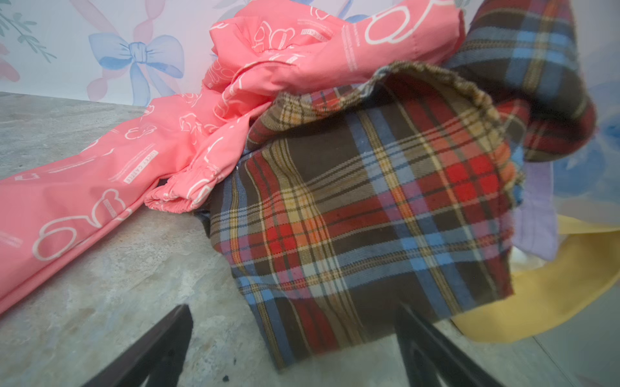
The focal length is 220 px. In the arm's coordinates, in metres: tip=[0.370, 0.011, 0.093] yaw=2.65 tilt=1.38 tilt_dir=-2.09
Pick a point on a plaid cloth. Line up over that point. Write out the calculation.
Plaid cloth: pixel (358, 216)
Going straight down, the gripper lands at: (271, 377)
Offset right in the image ≈ 0.039 m
Offset up in the image ≈ 0.052 m
Image right, in the arm's axes = (cos(yaw), sin(yaw)) = (cos(2.65), sin(2.65)) = (-0.882, 0.472)
Image up, in the arm's axes = (-sin(yaw), cos(yaw)) = (-0.472, -0.882)
Move = offset right × image right + offset up × image up = 0.039 × (-0.882, 0.472) + 0.052 × (-0.472, -0.882) = (-0.059, -0.027) m
Goal = tip + move = (0.370, 0.011) + (-0.059, -0.027) = (0.311, -0.016) m
Length of the move = √((-0.059)² + (-0.027)²) = 0.065 m
Lined up to begin with (within 0.02 m)? 0.065 ≥ 0.02, so no
